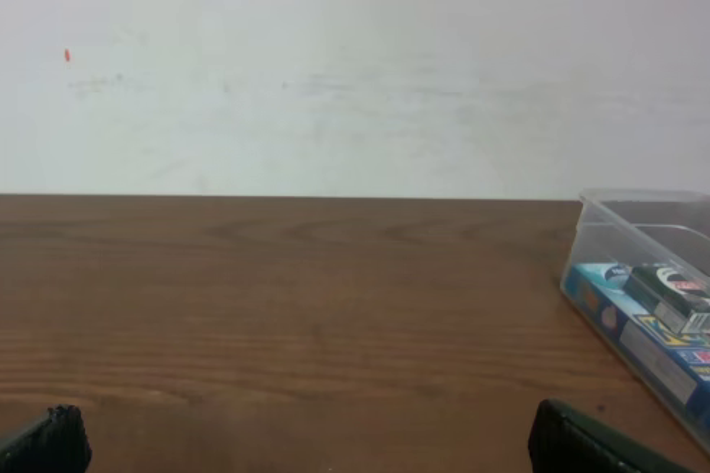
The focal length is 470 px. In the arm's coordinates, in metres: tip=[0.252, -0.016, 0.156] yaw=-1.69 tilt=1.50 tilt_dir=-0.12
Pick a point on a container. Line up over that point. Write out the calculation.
Container: at (658, 280)
Going straight down, the gripper lands: below the picture
Error right in the picture ~ 0.287 m
Error up in the picture ~ 0.240 m
Picture right, in the arm's axes = (cos(yaw), sin(yaw)) = (cos(-1.69), sin(-1.69)) = (-0.119, -0.993)
Picture up, in the arm's axes = (-sin(yaw), cos(yaw)) = (0.993, -0.119)
Move = error right * picture right + error up * picture up = 0.287 * (-0.119, -0.993) + 0.240 * (0.993, -0.119) = (0.204, -0.314) m
New position = tip + move = (0.252, -0.016) + (0.204, -0.314) = (0.456, -0.330) m
Length of the move = sqrt(0.204**2 + (-0.314)**2) = 0.374 m
Lined up before the move (within 0.02 m)? 0.374 >= 0.02, so no
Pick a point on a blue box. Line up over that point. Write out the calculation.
Blue box: at (696, 372)
Going straight down, the gripper lands: below the picture
Error right in the picture ~ 0.276 m
Error up in the picture ~ 0.167 m
Picture right, in the arm's axes = (cos(yaw), sin(yaw)) = (cos(-1.69), sin(-1.69)) = (-0.119, -0.993)
Picture up, in the arm's axes = (-sin(yaw), cos(yaw)) = (0.993, -0.119)
Move = error right * picture right + error up * picture up = 0.276 * (-0.119, -0.993) + 0.167 * (0.993, -0.119) = (0.133, -0.294) m
New position = tip + move = (0.252, -0.016) + (0.133, -0.294) = (0.385, -0.310) m
Length of the move = sqrt(0.133**2 + (-0.294)**2) = 0.323 m
Lined up before the move (within 0.02 m)? 0.323 >= 0.02, so no
